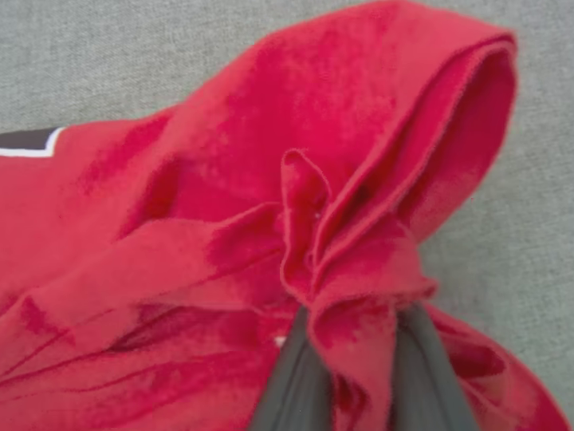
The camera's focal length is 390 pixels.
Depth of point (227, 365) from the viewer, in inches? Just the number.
4.6
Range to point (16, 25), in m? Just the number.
0.165
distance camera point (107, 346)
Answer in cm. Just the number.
12.0
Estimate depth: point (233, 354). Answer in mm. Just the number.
117
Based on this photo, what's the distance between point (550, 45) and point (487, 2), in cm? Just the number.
2.9
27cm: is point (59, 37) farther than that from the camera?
no
